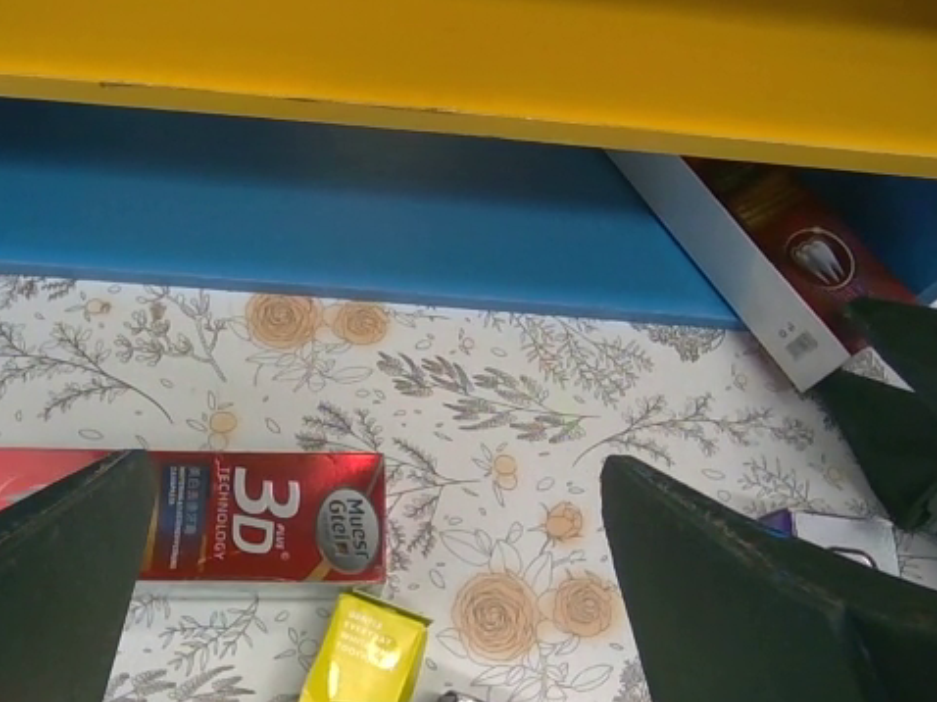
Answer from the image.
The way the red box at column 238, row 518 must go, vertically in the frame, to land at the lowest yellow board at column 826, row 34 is up.
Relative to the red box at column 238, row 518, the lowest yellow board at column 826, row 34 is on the right in the image.
